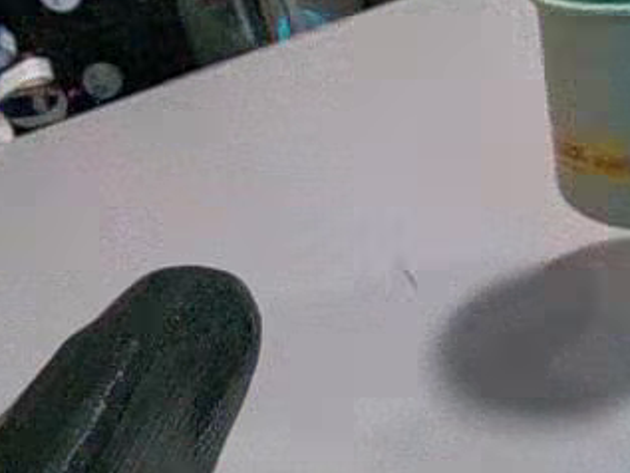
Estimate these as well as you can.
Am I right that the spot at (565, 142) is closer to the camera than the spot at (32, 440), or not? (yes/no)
No
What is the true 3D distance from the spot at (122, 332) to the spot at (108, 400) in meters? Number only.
0.011
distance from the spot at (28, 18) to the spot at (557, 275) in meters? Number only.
0.788
